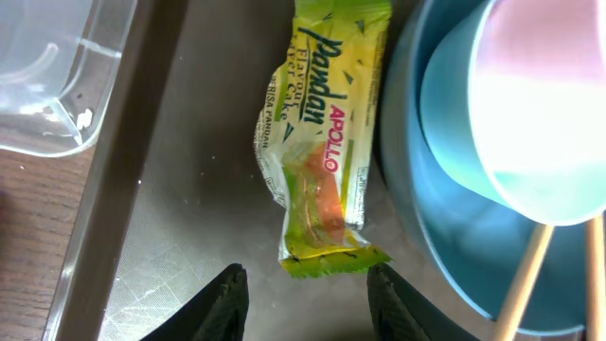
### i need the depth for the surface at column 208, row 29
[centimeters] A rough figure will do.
13 centimeters.

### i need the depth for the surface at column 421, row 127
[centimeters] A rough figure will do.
15 centimeters.

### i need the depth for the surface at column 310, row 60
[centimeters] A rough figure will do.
13 centimeters.

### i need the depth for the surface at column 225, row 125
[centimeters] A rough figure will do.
14 centimeters.

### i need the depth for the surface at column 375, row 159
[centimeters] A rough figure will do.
16 centimeters.

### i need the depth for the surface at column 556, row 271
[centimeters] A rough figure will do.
17 centimeters.

